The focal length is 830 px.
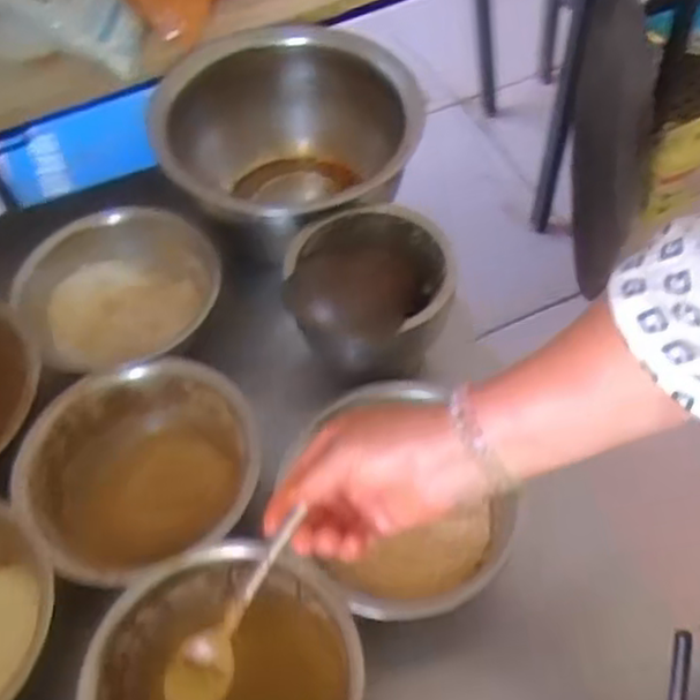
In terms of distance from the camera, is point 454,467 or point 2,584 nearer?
point 454,467

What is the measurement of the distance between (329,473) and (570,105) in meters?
1.173

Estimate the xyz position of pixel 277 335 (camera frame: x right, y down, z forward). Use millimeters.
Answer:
(-80, -17, 923)

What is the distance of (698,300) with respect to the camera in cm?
41.1

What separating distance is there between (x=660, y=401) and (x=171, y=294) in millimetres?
552

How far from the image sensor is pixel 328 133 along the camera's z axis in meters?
0.958

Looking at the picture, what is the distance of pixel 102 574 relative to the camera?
623mm

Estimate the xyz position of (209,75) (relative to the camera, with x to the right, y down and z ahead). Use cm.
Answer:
(-15.4, -30.2, 90.7)

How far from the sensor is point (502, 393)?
0.478m

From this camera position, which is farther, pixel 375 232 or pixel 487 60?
pixel 487 60

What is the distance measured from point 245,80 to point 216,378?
384 mm

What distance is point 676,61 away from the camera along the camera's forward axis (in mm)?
1678

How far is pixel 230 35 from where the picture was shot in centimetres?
89.6

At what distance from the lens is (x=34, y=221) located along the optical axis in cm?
99.6

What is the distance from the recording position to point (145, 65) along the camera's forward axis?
2.900 feet

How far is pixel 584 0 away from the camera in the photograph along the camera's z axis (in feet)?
4.294

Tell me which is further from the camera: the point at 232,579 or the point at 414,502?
the point at 232,579

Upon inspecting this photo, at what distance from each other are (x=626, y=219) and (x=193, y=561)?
1268mm

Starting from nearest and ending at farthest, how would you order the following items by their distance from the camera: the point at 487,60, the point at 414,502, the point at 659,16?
the point at 414,502
the point at 659,16
the point at 487,60

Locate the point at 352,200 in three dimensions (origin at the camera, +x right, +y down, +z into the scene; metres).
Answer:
(0.003, -0.139, 0.762)

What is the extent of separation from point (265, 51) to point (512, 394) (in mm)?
590

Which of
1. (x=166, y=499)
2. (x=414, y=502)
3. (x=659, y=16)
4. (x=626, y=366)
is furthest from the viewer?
(x=659, y=16)

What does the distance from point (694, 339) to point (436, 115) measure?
5.826ft
